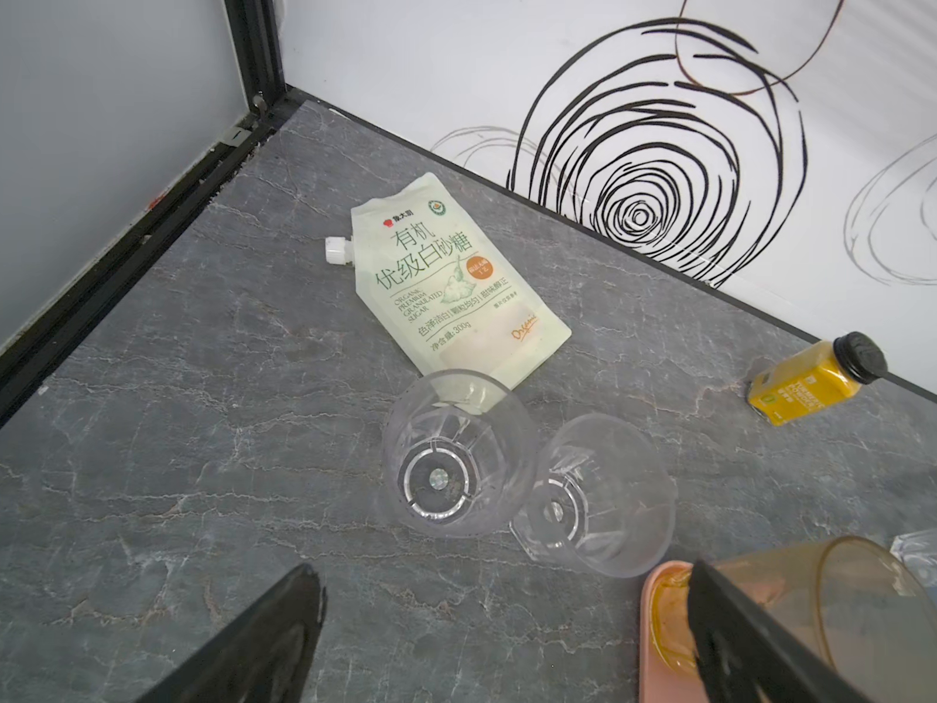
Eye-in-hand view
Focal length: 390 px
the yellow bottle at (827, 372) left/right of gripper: right
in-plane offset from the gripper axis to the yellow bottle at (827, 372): right: 29 cm / down: 8 cm
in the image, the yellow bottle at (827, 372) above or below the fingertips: above
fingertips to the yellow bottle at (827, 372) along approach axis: 24 cm
